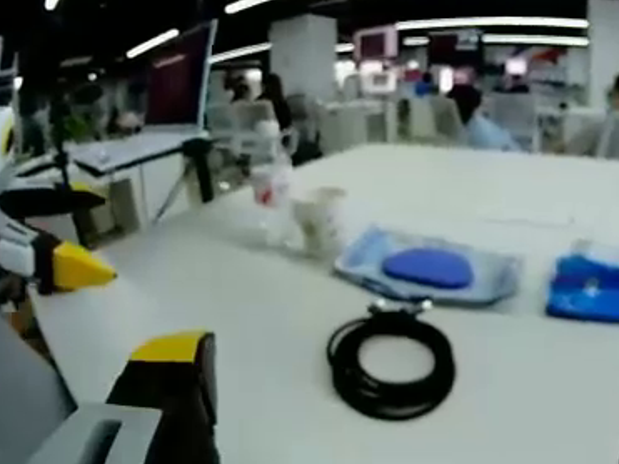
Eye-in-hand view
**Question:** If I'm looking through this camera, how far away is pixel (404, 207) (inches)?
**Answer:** Roughly 24.3 in from the viewpoint.

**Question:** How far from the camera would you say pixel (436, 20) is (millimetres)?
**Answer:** That's 4803 mm.

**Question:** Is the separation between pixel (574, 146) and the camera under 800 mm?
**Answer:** No.

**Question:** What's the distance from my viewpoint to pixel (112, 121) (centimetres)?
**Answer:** The depth is 514.9 cm.

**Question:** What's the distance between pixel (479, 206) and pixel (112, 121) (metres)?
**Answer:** Close to 6.147 m.

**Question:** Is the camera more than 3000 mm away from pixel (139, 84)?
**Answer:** Yes.

